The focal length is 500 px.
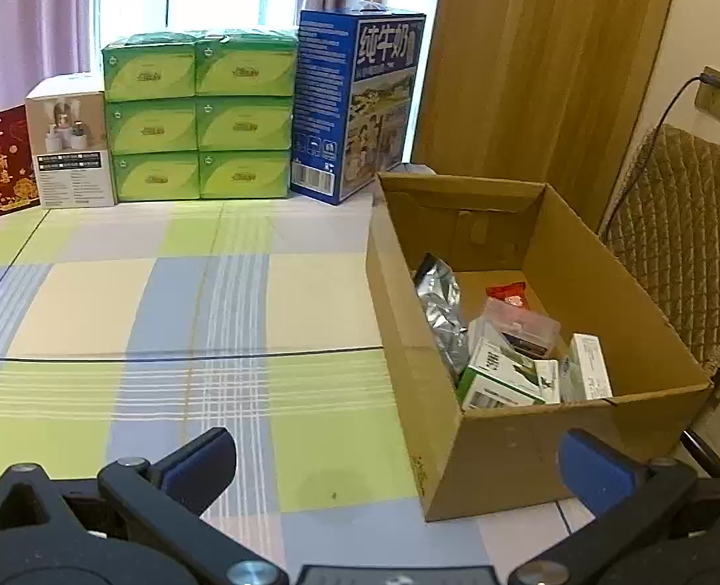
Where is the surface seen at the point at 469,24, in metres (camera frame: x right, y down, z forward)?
(0.175, -0.453, 0.737)

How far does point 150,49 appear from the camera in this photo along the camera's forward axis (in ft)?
1.795

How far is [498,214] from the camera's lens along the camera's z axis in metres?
0.571

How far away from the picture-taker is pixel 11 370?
0.415 metres

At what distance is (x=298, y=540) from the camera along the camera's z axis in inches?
12.89

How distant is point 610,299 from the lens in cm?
44.0

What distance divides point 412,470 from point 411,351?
0.100 m

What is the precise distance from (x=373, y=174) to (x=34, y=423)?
2.018 feet

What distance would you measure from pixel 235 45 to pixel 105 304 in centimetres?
35.4

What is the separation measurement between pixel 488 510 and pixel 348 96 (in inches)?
20.73

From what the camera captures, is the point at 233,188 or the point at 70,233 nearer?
the point at 70,233

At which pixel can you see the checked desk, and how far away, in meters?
(143, 315), 0.504 meters

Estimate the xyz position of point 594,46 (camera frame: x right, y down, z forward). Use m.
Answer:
(0.438, -0.479, 0.792)

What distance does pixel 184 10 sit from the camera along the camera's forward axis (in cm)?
149.1

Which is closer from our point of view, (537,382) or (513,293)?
(537,382)

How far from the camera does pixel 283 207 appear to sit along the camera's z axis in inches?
28.06

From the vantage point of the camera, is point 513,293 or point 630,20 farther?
point 630,20

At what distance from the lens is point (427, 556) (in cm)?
32.5
